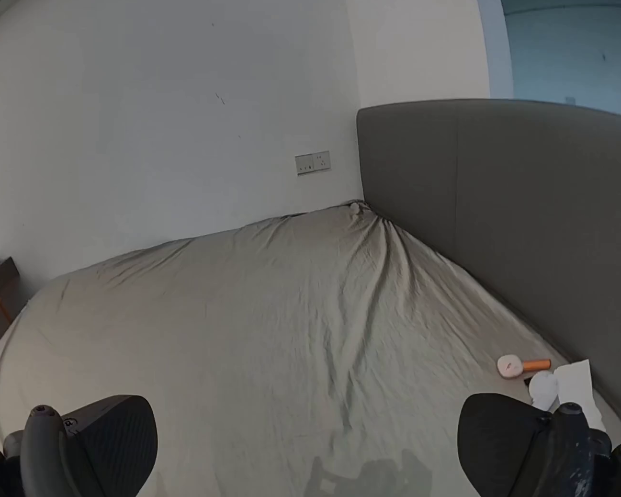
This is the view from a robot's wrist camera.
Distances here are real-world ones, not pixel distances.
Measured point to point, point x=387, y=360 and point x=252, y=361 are 29.6 cm apart.
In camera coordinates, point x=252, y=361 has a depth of 56.4 cm.
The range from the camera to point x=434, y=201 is 80.6 cm.
